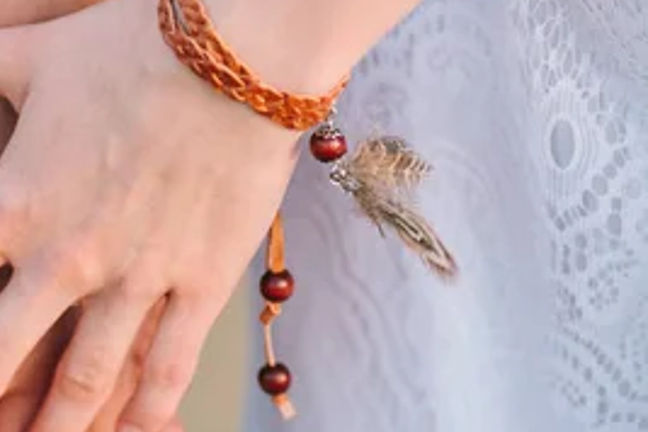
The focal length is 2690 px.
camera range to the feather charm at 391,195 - 81.8 centimeters
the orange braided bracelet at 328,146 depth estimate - 80.1 centimeters
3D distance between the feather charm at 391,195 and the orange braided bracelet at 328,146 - 3.0 centimeters
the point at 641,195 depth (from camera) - 76.4 centimeters
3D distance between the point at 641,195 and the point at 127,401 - 17.4 centimeters
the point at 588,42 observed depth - 77.0 centimeters
